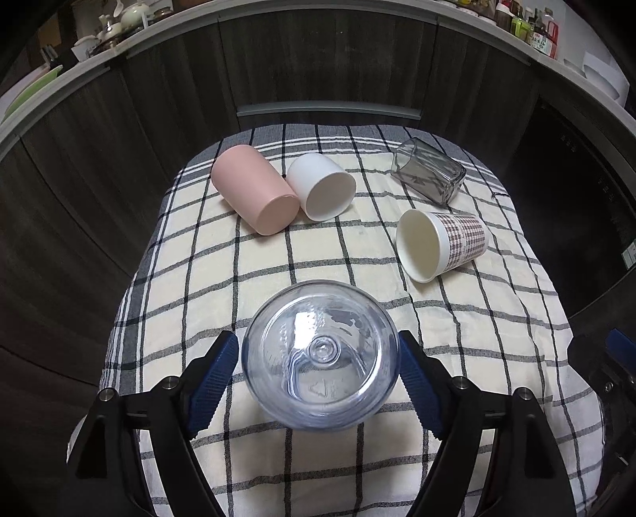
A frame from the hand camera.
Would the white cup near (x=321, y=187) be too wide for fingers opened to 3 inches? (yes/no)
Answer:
No.
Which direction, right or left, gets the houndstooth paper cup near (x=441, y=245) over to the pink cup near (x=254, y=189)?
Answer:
Left.
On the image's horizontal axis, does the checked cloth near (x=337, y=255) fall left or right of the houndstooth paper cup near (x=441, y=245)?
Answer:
Left.
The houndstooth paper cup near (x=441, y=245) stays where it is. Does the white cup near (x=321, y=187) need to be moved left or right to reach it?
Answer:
Right.
